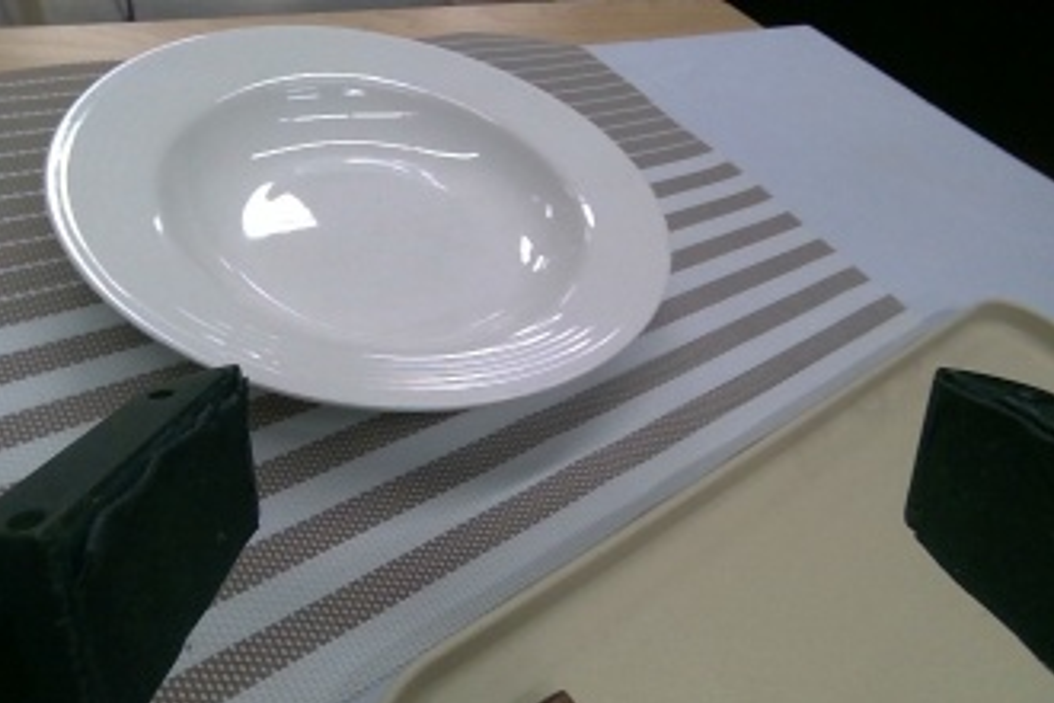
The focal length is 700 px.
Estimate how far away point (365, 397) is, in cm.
18.3
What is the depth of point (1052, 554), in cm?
7.1
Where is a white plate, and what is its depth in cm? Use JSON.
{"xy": [340, 209], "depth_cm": 27.4}
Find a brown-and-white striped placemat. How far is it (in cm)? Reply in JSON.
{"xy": [429, 509], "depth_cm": 20.6}
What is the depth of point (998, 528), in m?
0.078
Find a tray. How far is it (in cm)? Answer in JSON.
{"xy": [758, 634], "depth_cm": 20.3}
